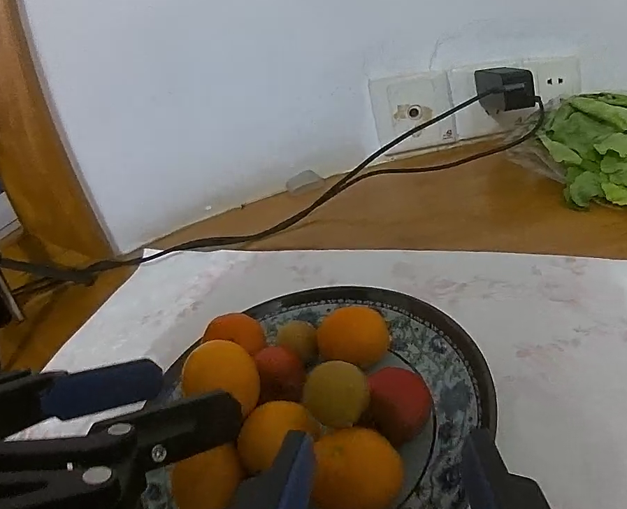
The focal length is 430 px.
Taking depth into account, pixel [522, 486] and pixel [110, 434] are 103mm apart.
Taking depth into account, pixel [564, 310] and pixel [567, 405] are 66mm apart.
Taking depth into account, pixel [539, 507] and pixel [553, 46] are 538mm apart.
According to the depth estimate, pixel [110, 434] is 97mm from the camera.
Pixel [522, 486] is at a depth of 77mm.
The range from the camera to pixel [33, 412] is 139mm.
